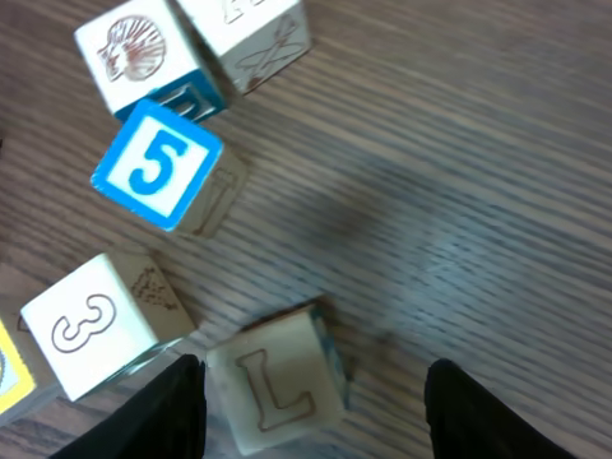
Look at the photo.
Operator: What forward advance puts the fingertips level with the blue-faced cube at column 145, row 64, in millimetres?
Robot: 58mm in the pointing direction.
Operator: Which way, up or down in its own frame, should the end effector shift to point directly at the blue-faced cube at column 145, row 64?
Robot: It's up in the gripper's frame.
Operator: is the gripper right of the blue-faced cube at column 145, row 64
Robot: yes
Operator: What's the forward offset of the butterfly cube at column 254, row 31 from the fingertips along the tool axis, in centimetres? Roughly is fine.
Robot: Something like 6cm.
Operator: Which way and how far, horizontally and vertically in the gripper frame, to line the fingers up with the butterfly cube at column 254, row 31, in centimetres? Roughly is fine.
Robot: Move the gripper 2cm left and 7cm up.
